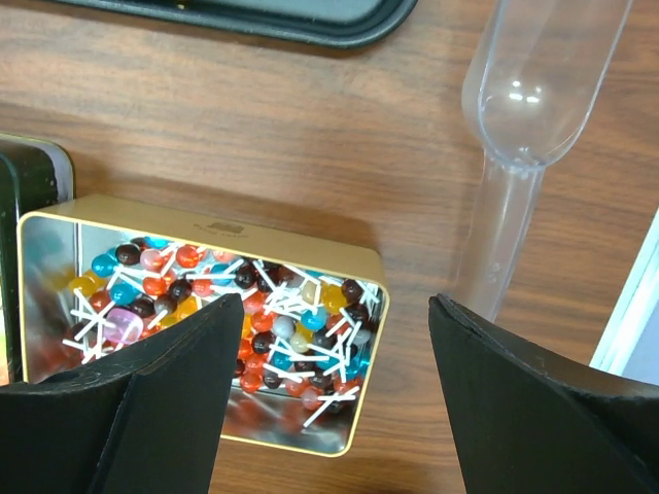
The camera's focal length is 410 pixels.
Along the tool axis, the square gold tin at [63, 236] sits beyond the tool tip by 8 centimetres.
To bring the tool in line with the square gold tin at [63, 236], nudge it left.
